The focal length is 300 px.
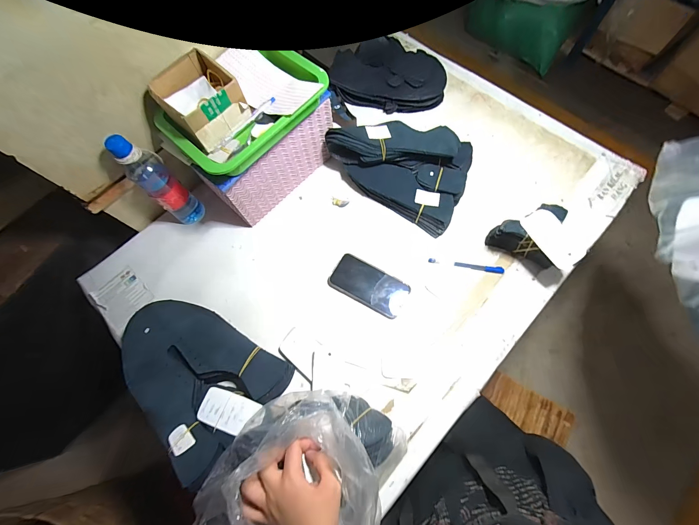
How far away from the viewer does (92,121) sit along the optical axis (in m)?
0.463

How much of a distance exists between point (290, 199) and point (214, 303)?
26.7 centimetres

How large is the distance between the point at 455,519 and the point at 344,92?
0.816 m

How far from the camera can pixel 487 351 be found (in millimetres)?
537

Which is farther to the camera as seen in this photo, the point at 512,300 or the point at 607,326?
the point at 607,326

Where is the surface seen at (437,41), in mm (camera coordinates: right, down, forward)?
(579, -1456, 1972)

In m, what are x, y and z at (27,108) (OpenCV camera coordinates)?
(-0.426, -0.203, 0.394)

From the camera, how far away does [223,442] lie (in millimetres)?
467

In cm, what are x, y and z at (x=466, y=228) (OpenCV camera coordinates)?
(24.6, -7.2, 62.7)

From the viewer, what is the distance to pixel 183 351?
0.518 meters

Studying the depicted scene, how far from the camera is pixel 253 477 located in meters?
0.387

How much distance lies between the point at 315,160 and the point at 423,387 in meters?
0.510

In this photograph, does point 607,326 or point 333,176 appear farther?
point 607,326

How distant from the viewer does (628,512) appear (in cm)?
107.4

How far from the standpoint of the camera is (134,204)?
23.69 inches

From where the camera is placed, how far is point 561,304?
1.350m

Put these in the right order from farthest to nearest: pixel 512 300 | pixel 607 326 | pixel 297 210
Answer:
pixel 607 326
pixel 297 210
pixel 512 300

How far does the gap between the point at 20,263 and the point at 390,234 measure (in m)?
0.843

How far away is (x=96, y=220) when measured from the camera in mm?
686

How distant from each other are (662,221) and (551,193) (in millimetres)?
240

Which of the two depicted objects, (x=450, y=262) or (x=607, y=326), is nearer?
(x=450, y=262)

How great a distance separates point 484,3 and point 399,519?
2.404 meters

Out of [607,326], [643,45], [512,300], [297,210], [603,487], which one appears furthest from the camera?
[643,45]
